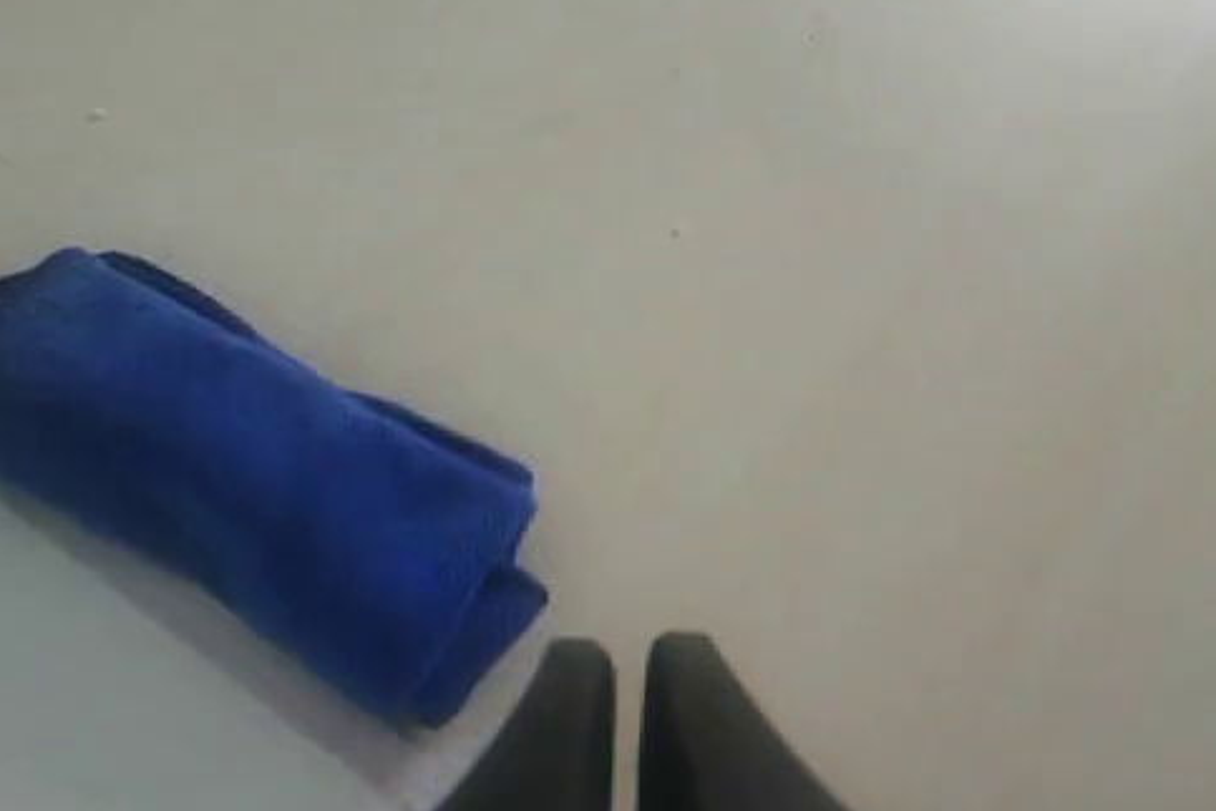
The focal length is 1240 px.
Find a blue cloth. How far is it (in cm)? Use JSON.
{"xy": [351, 525], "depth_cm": 31.6}
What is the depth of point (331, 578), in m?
0.314
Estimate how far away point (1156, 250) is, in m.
0.461
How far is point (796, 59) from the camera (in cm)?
45.2
